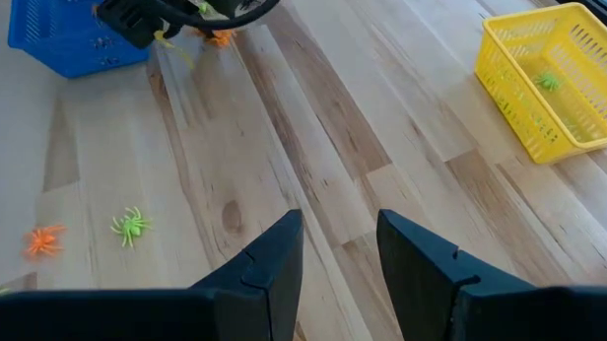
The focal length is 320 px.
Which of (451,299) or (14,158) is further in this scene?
(14,158)

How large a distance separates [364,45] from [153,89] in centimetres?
23.9

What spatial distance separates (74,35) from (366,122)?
0.952 feet

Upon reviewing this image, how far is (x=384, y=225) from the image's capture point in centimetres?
9.6

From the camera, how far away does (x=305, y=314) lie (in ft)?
0.785

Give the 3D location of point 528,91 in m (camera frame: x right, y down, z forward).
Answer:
(0.196, -0.069, 0.269)

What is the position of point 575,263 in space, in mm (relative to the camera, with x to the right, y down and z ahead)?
(222, 76, 250)

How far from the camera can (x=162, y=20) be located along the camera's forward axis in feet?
0.945

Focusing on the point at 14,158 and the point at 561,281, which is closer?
the point at 561,281

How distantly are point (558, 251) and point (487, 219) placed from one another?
0.196ft

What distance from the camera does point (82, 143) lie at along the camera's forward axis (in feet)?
1.027

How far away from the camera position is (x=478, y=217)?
10.66 inches

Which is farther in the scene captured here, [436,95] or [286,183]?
[436,95]

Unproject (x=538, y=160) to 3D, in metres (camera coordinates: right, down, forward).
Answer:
(0.217, -0.010, 0.286)

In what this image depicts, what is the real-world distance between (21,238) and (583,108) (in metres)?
0.534

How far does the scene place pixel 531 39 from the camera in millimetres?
327

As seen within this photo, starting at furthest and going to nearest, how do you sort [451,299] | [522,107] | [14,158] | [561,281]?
[14,158] > [522,107] > [561,281] > [451,299]

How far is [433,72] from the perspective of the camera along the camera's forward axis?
1.139 feet

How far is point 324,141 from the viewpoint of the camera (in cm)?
30.9

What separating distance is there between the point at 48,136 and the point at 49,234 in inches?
4.10

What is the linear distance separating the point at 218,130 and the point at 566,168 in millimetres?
334

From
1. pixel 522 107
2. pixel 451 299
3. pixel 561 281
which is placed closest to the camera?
pixel 451 299

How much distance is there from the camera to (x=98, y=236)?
10.65 inches
